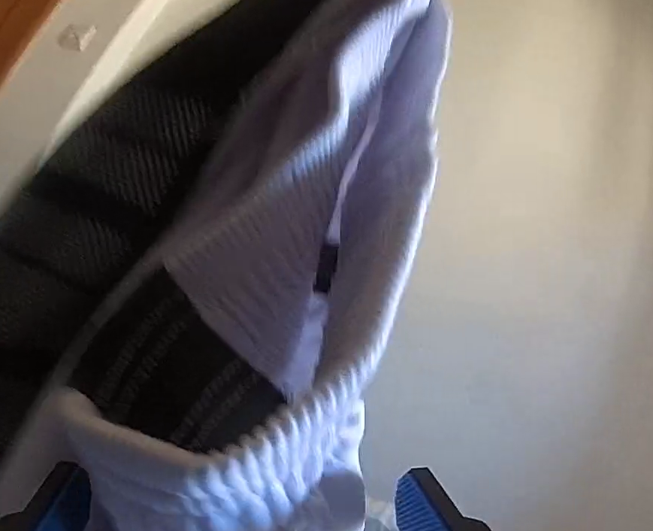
How far does the surface at (x=540, y=414) lie from the point of view of this shot? Use feet. Leave out the unit.
3.8
Tell me the distance between the camera and the surface at (x=566, y=153). Use feet. Leave out the unit.
4.2
Distance of the surface at (x=612, y=426) from the lens? Use feet. Leave out the unit.
3.8
What's the depth to the surface at (x=566, y=13)? Use feet. Leave out the unit.
4.5
What's the z-distance of the surface at (x=481, y=25) from the camera? Use feet. Leave out the unit.
4.3
i need the depth for the surface at (x=506, y=108)
Use feet. Leave out the unit.
4.2
What's the camera's distance to the surface at (x=578, y=75)? Use feet. Leave out the unit.
4.3
Please give distance of the surface at (x=566, y=153) from the surface at (x=540, y=414). Use feet. Leave out the unit.
2.5
